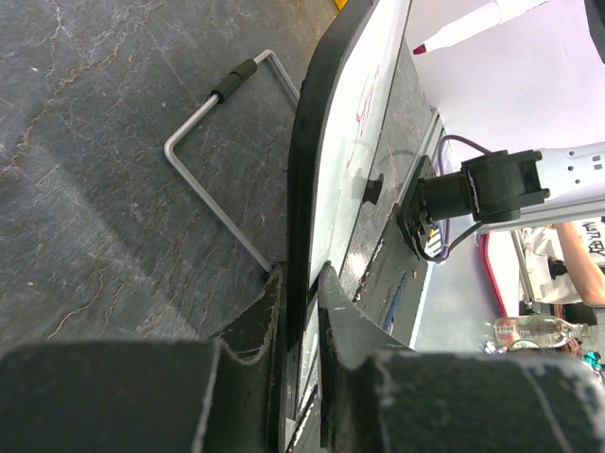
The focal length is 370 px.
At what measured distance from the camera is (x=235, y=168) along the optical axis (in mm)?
249

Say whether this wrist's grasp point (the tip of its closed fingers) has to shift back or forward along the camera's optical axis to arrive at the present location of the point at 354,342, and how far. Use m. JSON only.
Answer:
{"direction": "back", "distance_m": 0.067}

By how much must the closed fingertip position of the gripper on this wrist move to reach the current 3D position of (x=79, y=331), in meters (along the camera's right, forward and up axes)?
(-0.094, 0.006, -0.025)

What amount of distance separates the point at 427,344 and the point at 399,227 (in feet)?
0.510

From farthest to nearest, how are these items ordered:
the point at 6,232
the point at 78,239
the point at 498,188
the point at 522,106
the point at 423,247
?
the point at 522,106
the point at 423,247
the point at 498,188
the point at 78,239
the point at 6,232

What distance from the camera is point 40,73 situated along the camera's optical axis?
0.161 meters

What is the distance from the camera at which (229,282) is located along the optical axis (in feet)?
0.745

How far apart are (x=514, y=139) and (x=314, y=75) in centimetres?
79.4

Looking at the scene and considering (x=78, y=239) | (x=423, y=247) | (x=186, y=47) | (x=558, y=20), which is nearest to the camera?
(x=78, y=239)

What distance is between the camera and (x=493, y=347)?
30.28 inches

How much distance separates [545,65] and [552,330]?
50.1 cm

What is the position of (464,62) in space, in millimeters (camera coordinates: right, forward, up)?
(286, 674, 302)

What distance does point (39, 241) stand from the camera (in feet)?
0.490

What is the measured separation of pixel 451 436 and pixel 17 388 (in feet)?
0.120

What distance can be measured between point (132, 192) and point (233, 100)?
4.27 inches

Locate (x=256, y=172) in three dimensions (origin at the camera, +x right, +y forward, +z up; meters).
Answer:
(-0.037, 0.266, 0.040)

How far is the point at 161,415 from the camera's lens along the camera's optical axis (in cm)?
3.0

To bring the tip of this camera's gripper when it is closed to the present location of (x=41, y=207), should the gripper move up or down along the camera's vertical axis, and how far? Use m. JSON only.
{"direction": "up", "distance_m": 0.028}

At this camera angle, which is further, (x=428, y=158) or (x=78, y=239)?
(x=428, y=158)

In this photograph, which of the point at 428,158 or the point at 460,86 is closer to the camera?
the point at 428,158

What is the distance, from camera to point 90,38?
0.596 feet

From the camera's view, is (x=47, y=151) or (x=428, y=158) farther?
(x=428, y=158)

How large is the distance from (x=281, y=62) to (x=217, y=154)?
0.421 feet

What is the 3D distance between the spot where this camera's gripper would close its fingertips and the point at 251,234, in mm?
109

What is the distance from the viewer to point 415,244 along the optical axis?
0.482m

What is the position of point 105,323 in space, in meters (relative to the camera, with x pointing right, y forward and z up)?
(-0.091, 0.164, -0.043)

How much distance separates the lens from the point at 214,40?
9.98 inches
